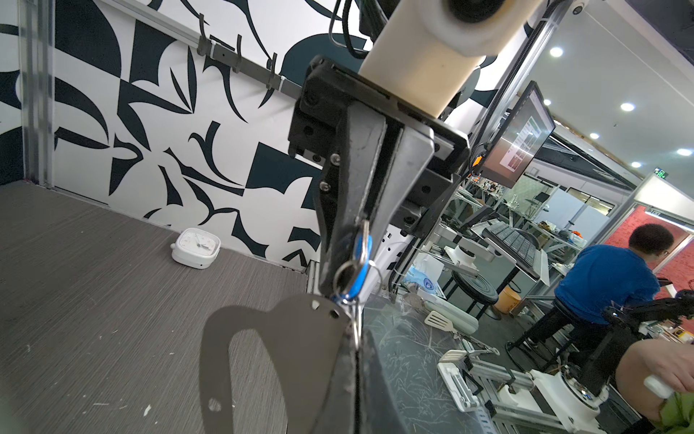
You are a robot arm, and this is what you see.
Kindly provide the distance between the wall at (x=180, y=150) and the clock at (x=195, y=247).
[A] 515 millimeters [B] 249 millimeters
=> B
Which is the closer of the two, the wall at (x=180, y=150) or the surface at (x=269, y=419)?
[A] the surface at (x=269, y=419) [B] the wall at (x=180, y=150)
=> A
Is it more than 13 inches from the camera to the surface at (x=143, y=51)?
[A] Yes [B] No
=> A
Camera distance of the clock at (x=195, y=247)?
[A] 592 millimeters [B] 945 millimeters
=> A
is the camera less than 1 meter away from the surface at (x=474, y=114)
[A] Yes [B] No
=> A
